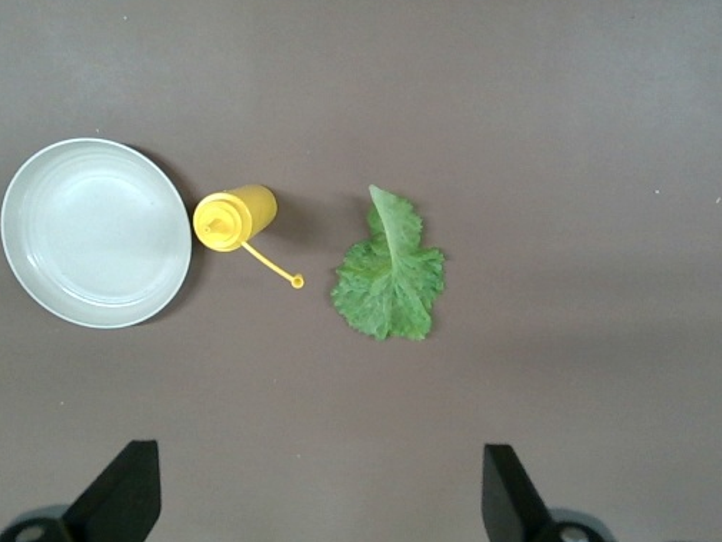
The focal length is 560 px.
Please tell me the depth of the point at (x=113, y=73) as seen from the camera. (Unit: mm) Answer in a sentence.
I'd say 552 millimetres.

Please tell me the depth of the yellow squeeze bottle @ (x=235, y=218) as seen from the camera. (Unit: mm) Answer in a sentence.
I'd say 429 millimetres.

Please tell me the depth of the green lettuce leaf @ (x=391, y=275) as seen from the camera. (Unit: mm) Answer in a sentence.
I'd say 572 millimetres.

Please tell me the depth of the point at (x=67, y=283) as seen from the camera. (Unit: mm) Answer in a sentence.
I'd say 595 millimetres.

Please tell me the depth of the beige plate @ (x=96, y=233) as seen from the camera. (Unit: mm) Answer in a sentence.
I'd say 584 millimetres.

